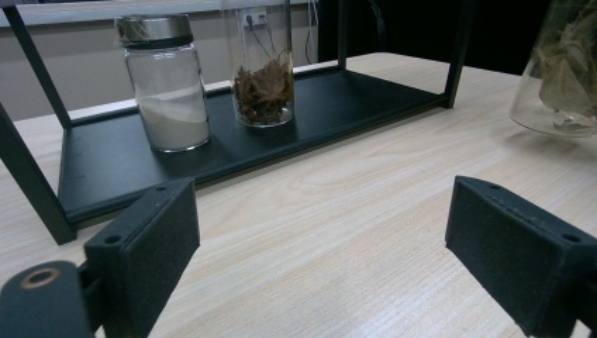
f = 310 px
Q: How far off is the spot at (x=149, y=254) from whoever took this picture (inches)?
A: 2.8
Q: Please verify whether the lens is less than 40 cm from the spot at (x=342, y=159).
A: yes
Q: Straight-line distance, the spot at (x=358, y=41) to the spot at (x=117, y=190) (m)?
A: 1.437
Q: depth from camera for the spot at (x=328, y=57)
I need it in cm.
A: 149.2
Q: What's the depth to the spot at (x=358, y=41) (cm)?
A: 144.9
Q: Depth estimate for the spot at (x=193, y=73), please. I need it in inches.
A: 10.0
